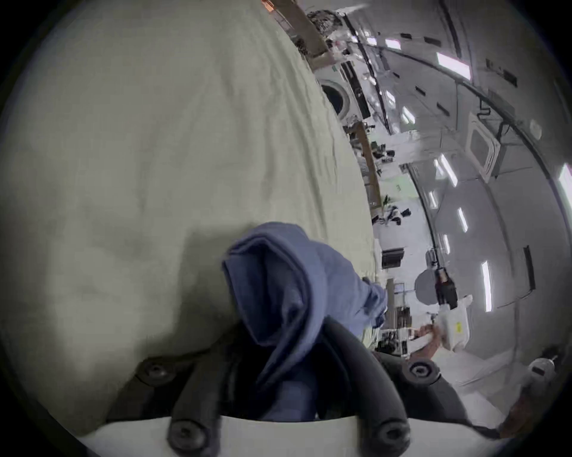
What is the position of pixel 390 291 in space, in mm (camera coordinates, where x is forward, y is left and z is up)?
(3033, -2235, -1346)

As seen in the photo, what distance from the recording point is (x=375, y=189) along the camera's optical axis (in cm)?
206.2

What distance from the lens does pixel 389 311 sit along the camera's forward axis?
2.887 metres

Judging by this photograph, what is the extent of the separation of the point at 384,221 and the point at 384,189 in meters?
1.554

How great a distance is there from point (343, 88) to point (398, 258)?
6.182 metres

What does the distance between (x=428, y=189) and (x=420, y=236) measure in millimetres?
3065

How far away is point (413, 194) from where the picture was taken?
4.265 m

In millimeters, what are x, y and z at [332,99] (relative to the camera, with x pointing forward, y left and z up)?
(1158, -404, 1120)

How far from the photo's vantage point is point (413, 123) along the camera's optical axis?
5.092 meters

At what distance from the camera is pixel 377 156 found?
387.3 cm

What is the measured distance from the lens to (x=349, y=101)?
3.681 ft

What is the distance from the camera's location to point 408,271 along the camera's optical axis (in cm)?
622.2

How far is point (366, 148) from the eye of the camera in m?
1.554

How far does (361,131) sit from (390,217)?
2.926m

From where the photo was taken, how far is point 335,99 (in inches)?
45.15

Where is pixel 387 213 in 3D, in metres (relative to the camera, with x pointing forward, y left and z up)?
(3.839, -2.576, 0.388)

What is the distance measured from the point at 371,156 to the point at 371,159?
0.116 feet
